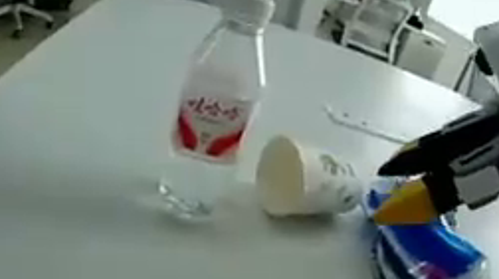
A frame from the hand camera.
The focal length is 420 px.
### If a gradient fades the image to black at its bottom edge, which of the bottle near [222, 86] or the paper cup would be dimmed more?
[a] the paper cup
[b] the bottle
a

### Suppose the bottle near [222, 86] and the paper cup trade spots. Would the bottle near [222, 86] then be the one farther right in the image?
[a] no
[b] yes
b

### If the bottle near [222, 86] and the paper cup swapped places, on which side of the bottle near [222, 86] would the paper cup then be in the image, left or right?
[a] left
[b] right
a

